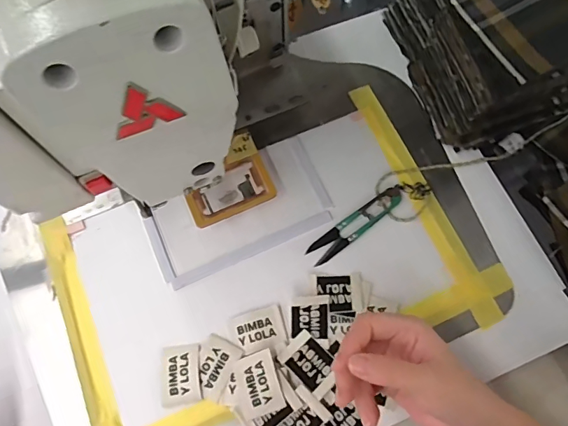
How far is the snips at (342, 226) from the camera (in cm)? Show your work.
Edges: (315, 264), (401, 196)
True span ~ 10.4 cm
Span in pixels = sqrt((401 - 315)**2 + (264 - 196)**2) = 110 px
Focal length ~ 430 px
Depth = focal length * true span / span in pixels = 430 * 10.4 / 110 = 40.7 cm
